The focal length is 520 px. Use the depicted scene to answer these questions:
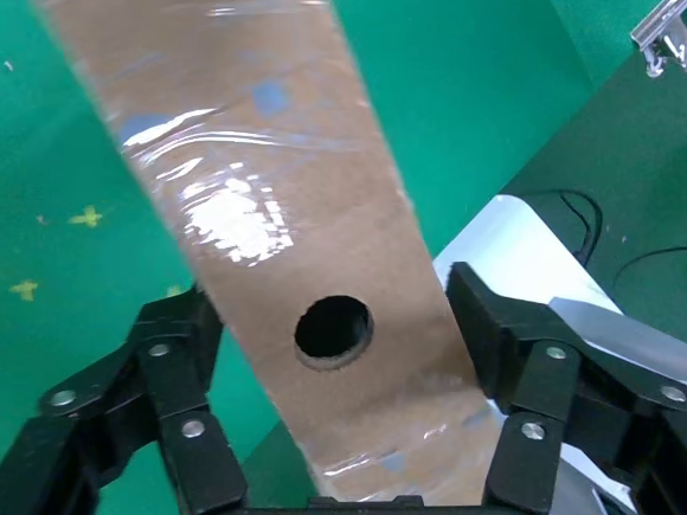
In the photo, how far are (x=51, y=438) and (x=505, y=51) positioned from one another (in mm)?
411

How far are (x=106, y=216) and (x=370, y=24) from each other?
219mm

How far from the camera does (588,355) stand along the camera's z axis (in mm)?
119

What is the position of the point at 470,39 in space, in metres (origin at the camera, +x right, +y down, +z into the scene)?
(0.093, -0.162, 0.392)

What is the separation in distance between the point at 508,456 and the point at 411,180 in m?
0.324

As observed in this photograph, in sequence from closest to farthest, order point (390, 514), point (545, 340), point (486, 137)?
point (390, 514)
point (545, 340)
point (486, 137)

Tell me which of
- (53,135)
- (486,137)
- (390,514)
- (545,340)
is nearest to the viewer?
(390,514)

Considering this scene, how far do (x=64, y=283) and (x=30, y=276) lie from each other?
2.1 cm

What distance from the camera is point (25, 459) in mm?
83

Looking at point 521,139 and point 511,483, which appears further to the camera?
point 521,139

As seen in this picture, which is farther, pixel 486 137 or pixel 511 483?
pixel 486 137

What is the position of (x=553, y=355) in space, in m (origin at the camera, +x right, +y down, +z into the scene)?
(0.046, 0.022, 0.118)

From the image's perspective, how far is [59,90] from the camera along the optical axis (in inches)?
11.49

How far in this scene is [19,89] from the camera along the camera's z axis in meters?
0.283

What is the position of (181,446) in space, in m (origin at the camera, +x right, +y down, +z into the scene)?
(-0.028, 0.033, 0.088)

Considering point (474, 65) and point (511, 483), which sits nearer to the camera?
point (511, 483)

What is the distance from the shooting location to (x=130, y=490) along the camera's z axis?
38.0 centimetres

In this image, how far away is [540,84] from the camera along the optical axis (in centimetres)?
42.9

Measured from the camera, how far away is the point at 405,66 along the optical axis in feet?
1.227

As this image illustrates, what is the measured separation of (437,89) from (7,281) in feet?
1.062

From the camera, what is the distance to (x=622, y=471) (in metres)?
0.115

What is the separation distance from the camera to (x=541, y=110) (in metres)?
0.435

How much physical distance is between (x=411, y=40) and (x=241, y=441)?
324mm
